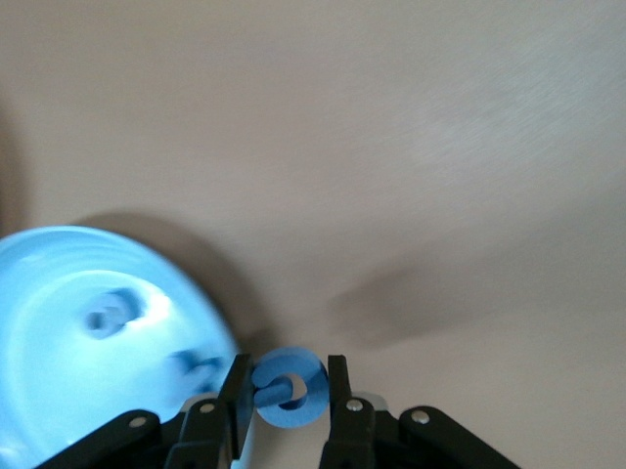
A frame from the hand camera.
Question: depth of the spot at (326, 280)
Answer: 201 mm

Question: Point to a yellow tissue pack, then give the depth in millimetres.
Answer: Not found

Question: Which one's nearer, the spot at (363, 253) or the spot at (235, 389)?
Answer: The spot at (235, 389)

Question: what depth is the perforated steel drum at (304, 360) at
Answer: Perforated steel drum not visible

